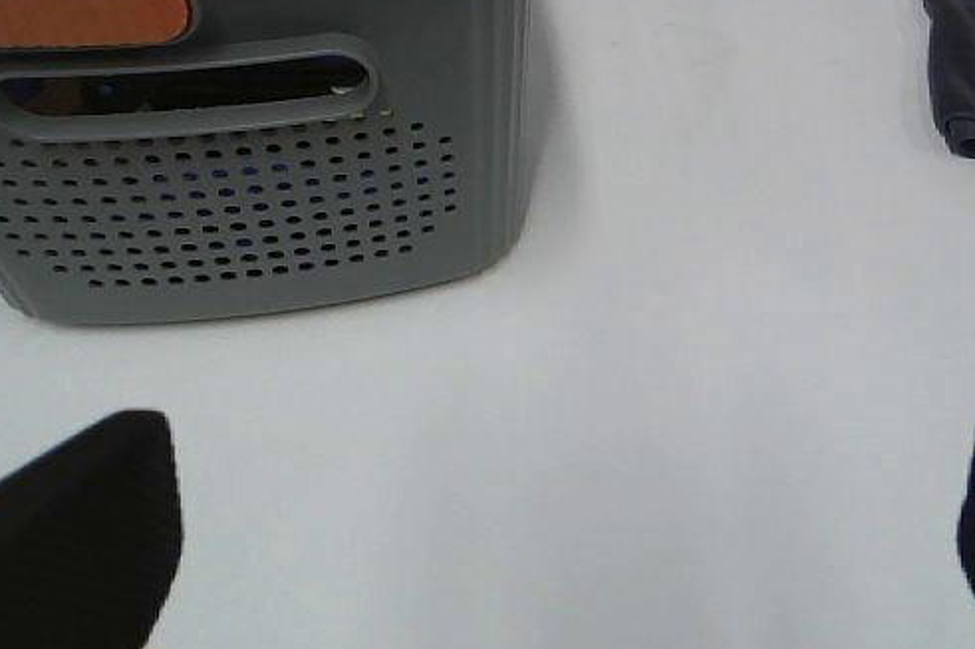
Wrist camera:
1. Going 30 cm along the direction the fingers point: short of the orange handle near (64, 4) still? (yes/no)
no
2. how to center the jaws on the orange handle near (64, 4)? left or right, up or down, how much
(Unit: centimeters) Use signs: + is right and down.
[-12.5, -3.5]
